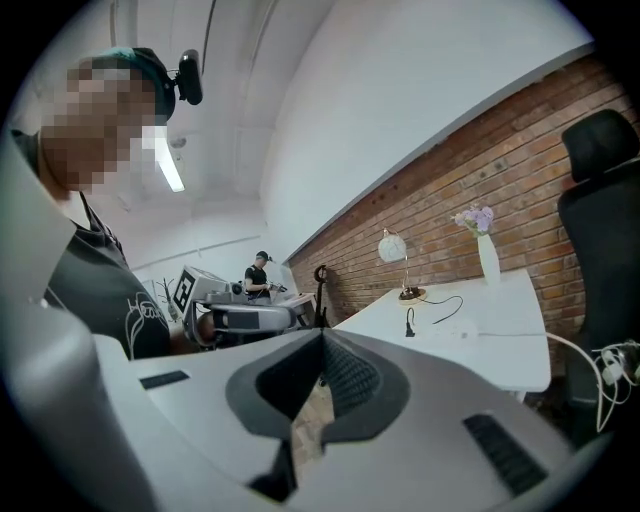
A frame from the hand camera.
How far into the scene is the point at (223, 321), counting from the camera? 157 mm.
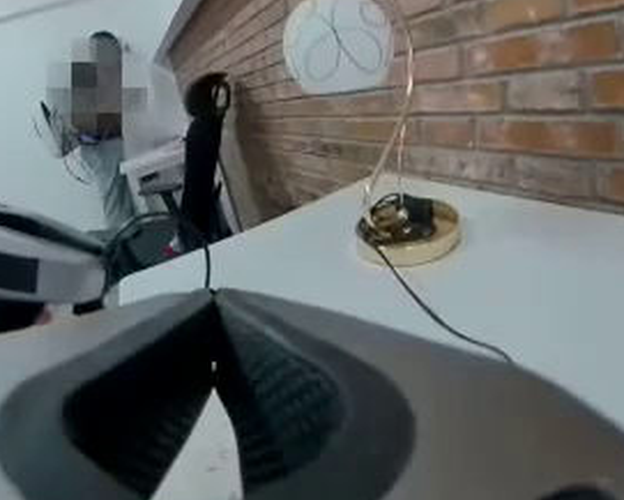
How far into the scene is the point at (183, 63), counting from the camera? 1969 mm.
